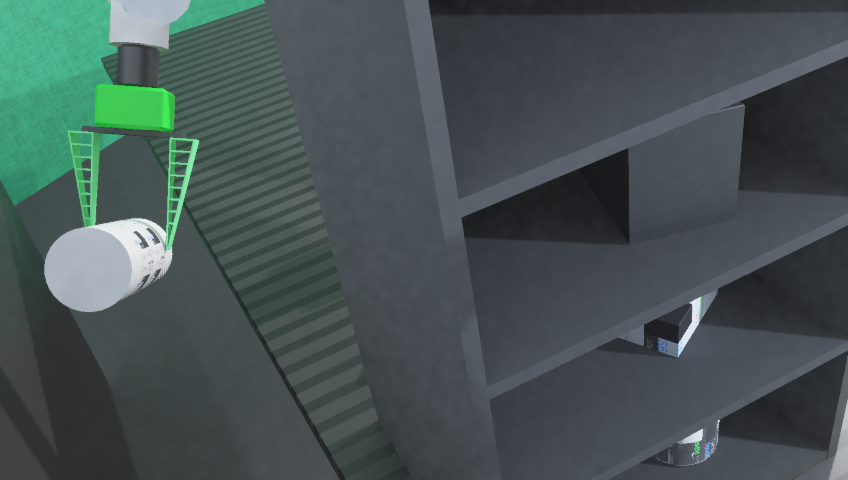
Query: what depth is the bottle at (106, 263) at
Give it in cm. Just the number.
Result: 77.3
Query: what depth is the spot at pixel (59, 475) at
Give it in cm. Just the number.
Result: 114.7
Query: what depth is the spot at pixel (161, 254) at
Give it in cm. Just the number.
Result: 90.3
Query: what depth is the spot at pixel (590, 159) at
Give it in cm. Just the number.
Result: 49.1
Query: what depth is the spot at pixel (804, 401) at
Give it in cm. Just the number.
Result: 81.9
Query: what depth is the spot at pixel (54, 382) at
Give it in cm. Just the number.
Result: 144.3
